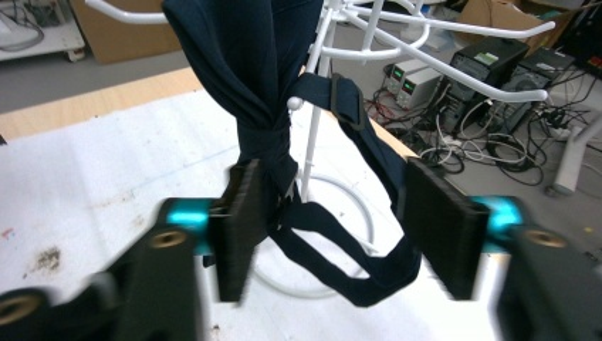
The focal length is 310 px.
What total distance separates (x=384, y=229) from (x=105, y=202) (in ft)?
0.92

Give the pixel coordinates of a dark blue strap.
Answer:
(270, 107)

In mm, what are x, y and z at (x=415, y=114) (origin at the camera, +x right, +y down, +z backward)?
(589, -285, -1584)

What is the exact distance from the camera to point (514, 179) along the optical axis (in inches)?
52.39

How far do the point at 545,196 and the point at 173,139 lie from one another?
58.79 inches

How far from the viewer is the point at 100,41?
1531mm

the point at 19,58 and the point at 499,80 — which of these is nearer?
the point at 499,80

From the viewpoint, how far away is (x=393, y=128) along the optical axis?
152.3 centimetres

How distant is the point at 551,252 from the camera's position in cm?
6.1

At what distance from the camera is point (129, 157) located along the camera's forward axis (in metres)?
0.35

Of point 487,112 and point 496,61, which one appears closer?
point 496,61

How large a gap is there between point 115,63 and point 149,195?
166.7 centimetres

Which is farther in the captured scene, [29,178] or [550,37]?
[550,37]

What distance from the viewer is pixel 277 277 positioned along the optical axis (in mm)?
269

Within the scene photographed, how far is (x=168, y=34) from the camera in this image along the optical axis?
1700mm

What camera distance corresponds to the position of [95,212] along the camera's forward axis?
29.6 cm

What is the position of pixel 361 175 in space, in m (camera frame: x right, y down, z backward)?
(0.071, 0.006, -0.360)

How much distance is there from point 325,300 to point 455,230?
208 millimetres
